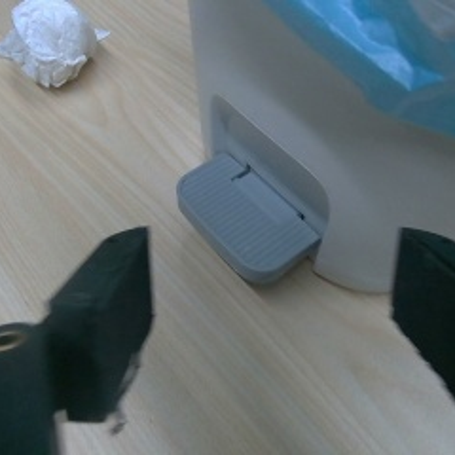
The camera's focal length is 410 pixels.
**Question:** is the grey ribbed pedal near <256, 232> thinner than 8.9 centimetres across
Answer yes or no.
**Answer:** Yes.

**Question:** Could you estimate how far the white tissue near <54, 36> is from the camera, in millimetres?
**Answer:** 254 millimetres.

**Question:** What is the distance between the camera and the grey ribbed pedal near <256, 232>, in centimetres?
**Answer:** 18.7 centimetres.

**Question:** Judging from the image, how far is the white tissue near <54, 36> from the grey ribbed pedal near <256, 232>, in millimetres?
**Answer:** 185 millimetres.

